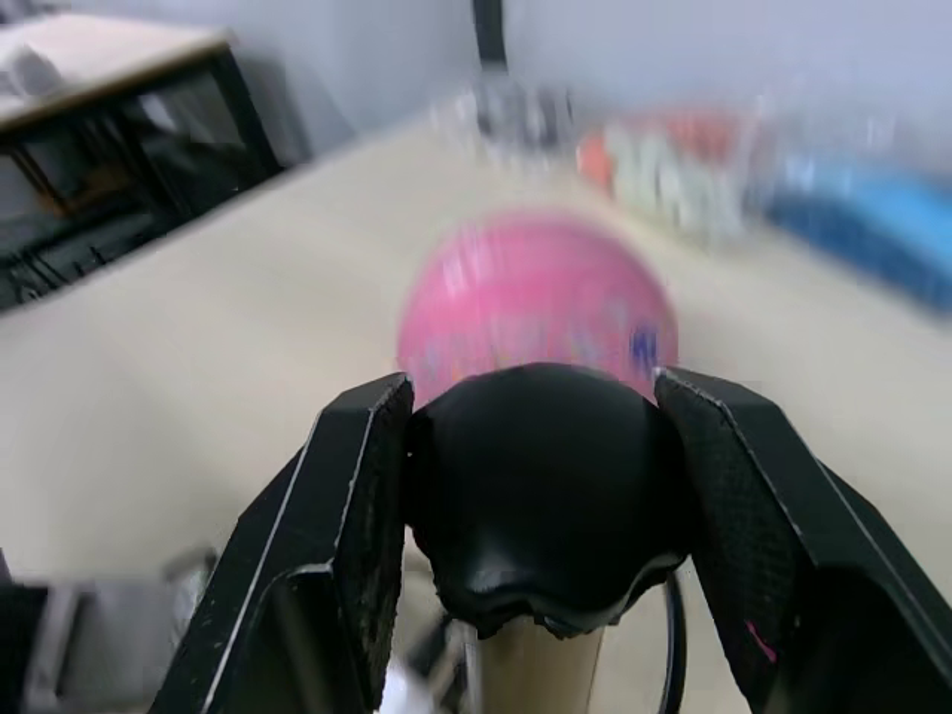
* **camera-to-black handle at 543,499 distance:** 75mm.
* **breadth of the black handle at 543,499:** 40mm.
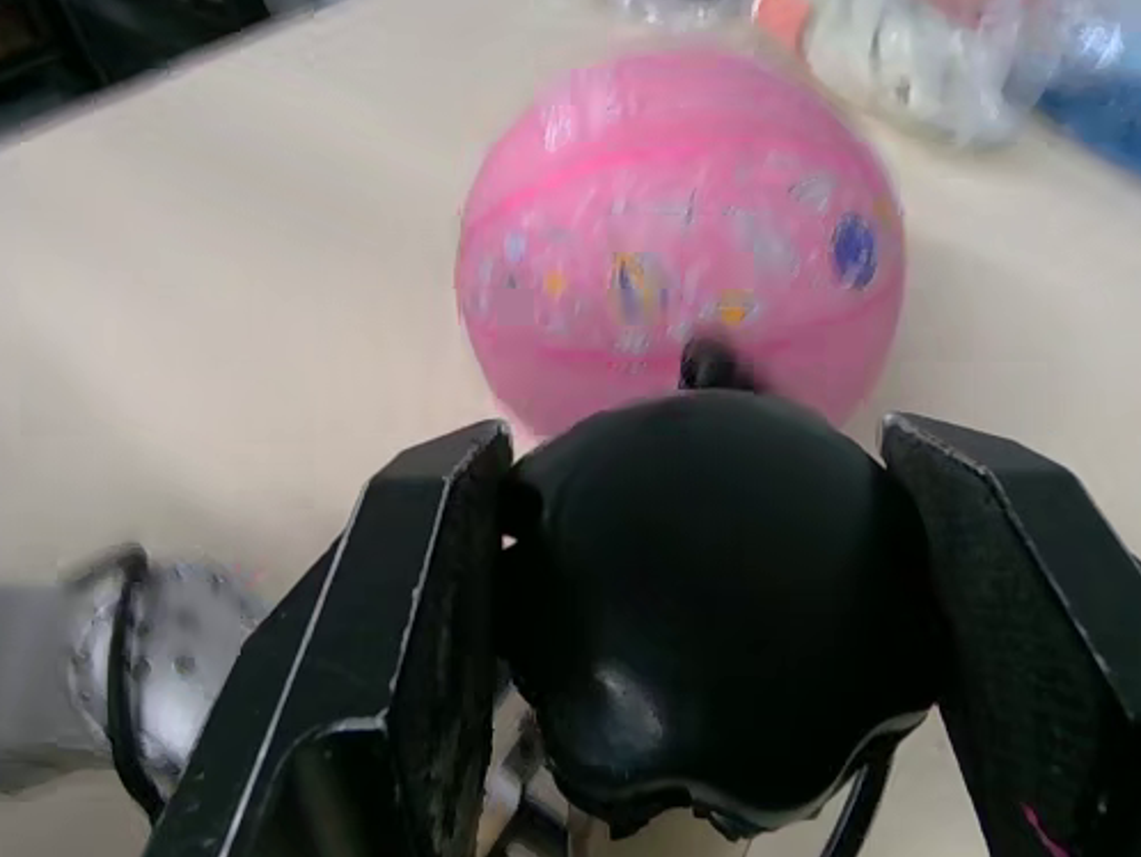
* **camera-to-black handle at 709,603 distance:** 76mm.
